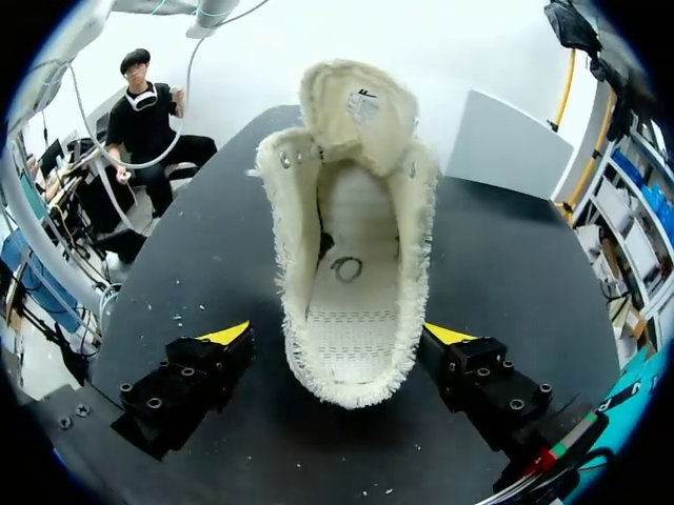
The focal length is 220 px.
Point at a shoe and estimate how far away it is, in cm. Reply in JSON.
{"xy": [347, 253], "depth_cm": 17.3}
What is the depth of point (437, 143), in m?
0.298
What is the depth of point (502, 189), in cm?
28.9
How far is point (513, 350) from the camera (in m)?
0.127
